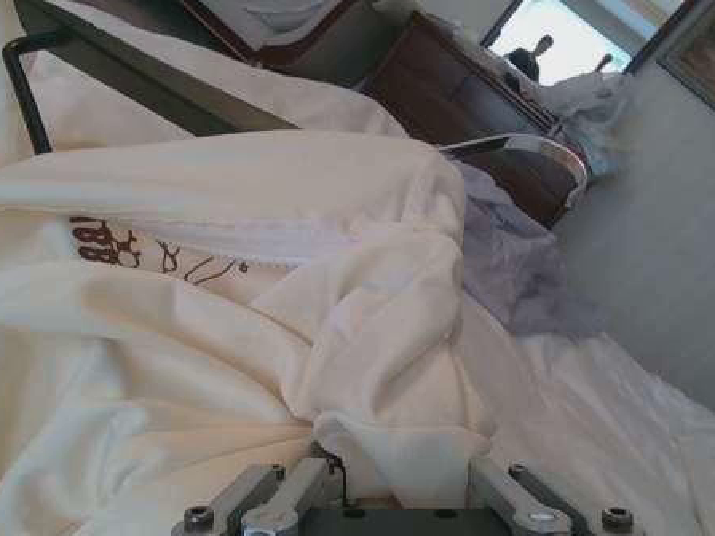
**Question:** Quick one: depth of the surface at (712,85)? Measure in m.
**Answer:** Around 2.88 m

**Question:** Which is nearer to the camera, would you say: the surface at (93,96) or the surface at (677,299)?
**Answer:** The surface at (93,96)

**Question:** Does the gap between the lens and the surface at (683,158) exceed 2 m? True or false?
**Answer:** True

**Question:** Is the surface at (521,59) more remote from the camera than the surface at (572,460)? True or false?
**Answer:** True

